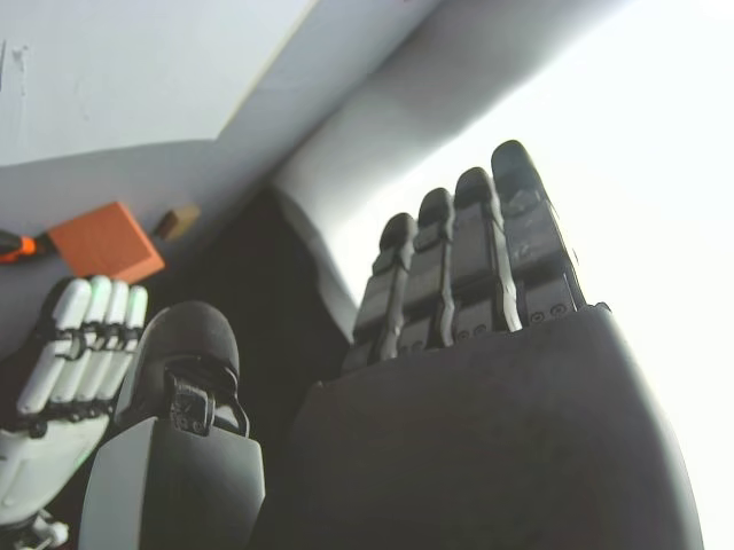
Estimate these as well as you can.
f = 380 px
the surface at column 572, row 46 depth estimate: 0.323 meters
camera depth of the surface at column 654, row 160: 0.347 meters
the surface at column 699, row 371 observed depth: 0.427 meters
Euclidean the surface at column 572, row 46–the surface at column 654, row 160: 0.128 meters
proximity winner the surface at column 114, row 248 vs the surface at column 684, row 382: the surface at column 114, row 248
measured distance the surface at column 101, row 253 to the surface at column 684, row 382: 0.617 meters
